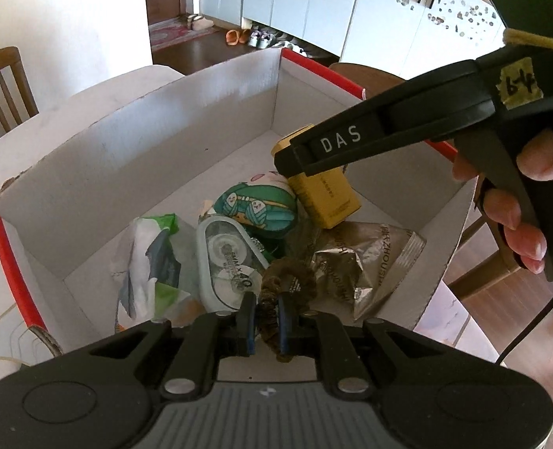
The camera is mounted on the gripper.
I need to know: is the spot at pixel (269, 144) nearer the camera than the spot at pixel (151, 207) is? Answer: No.
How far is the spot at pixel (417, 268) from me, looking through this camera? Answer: 18.7 cm.
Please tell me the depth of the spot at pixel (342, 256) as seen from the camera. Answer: 19.3 cm.
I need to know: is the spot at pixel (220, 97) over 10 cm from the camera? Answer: Yes.
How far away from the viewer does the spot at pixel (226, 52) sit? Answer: 197.0 cm.
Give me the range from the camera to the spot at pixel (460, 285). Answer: 42.0 cm.
